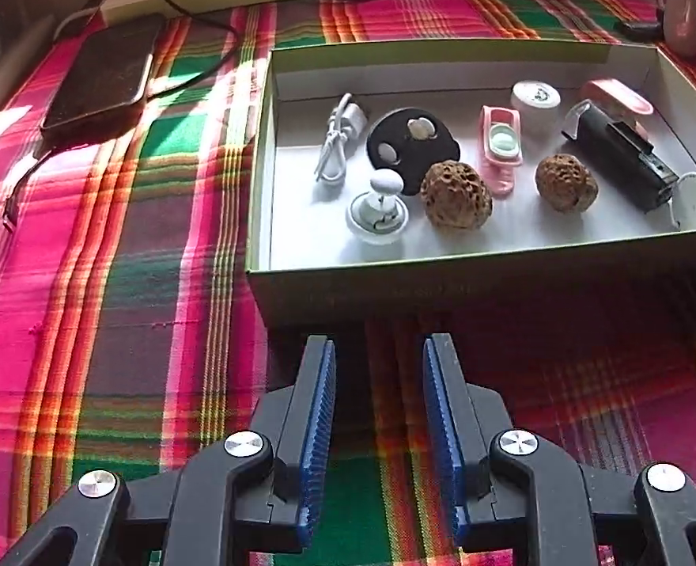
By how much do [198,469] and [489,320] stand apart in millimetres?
131

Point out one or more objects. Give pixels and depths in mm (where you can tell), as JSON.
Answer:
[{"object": "white cable", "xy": [338, 143]}, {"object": "black round holder", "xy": [413, 147], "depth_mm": 207}, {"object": "phone", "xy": [104, 80], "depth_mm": 279}, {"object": "pink clip", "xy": [500, 147], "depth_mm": 201}, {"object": "shallow green-rimmed box", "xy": [488, 278], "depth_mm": 164}]

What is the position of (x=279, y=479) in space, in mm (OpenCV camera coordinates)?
(-12, 33, 78)

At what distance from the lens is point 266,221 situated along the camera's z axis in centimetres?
19.3

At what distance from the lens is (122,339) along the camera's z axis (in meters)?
0.18

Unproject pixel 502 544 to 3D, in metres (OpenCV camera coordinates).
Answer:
(0.025, 0.044, 0.070)

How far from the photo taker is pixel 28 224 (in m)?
0.22

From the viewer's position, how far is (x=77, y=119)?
0.831ft

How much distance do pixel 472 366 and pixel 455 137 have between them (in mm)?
126

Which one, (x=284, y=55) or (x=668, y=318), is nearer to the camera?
(x=668, y=318)

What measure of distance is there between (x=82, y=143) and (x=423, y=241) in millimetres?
211

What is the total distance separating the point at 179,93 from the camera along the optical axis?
0.28 meters

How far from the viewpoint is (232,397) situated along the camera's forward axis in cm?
16.8

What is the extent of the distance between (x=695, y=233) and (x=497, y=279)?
0.08 metres

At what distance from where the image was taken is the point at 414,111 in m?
0.22

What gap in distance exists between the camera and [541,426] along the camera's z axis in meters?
0.15

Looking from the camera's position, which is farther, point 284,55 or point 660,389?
point 284,55

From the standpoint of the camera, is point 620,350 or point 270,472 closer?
point 270,472
